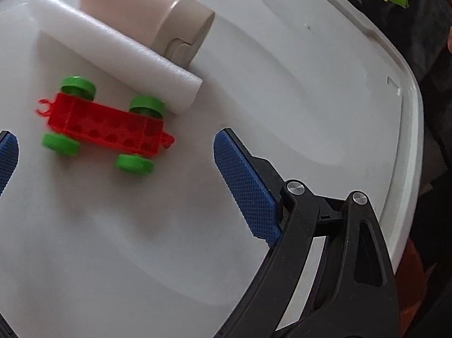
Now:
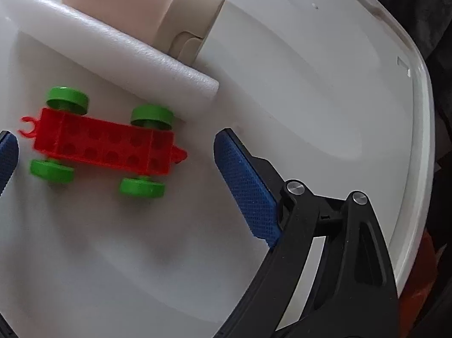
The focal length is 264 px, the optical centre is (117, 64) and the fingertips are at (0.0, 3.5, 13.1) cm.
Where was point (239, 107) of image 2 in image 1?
[224, 106]
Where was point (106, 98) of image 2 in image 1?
[110, 88]
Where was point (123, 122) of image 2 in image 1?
[123, 109]
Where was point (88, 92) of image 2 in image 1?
[95, 83]
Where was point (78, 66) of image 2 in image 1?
[88, 62]
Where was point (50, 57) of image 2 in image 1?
[65, 53]
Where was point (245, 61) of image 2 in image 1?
[233, 68]
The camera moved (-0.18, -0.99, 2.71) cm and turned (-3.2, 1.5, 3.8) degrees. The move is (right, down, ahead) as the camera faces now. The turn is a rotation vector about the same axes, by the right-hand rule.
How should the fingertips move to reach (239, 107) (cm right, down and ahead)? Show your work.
In image 1: (224, 106)
Lens distortion: significant, but it mostly cancels in the depth
Corrected for the turn = (224, 106) rotated by (3.2, -1.5, -3.8) degrees = (217, 84)
Parallax in y = 84 - 107 = -23 px
Pixels from centre = 84 - 64 = 20 px
Depth = (focal length * move down - pixels from centre * move ahead) / parallax = (264 * (-0.99) - 20 * 2.71) / (-23) = (-261.36 - 54.2) / (-23) = -315.56 / (-23) = 13.7 cm
Right of the camera: about 6.9 cm
Down from the camera: about 2.4 cm
Offset = (right, down, depth) - fingertips = (6.9, 2.4, 13.7) - (0.0, 3.5, 13.1) = (6.9, -1.1, 0.6) cm
Would closing now pinch that exact spot? no
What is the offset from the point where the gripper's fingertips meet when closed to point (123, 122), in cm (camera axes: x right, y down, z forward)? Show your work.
In image 1: (123, 109)
Lens distortion: small
Corrected for the turn = (123, 109) rotated by (3.2, -1.5, -3.8) degrees = (119, 94)
Parallax in y = 94 - 122 = -28 px
Pixels from centre = 94 - 64 = 30 px
Depth = (focal length * move down - pixels from centre * move ahead) / parallax = (264 * (-0.99) - 30 * 2.71) / (-28) = (-261.36 - 81.3) / (-28) = -342.66 / (-28) = 12.2 cm
Right of the camera = (x - centre x) * depth / focal length = (123 - 117) * 12.2 / 264 = 0.3 cm
Down from the camera = (y - centre y) * depth / focal length = (122 - 64) * 12.2 / 264 = 2.7 cm
Offset = (right, down, depth) - fingertips = (0.3, 2.7, 12.2) - (0.0, 3.5, 13.1) = (0.3, -0.8, -0.9) cm
Would closing now pinch that exact spot? yes
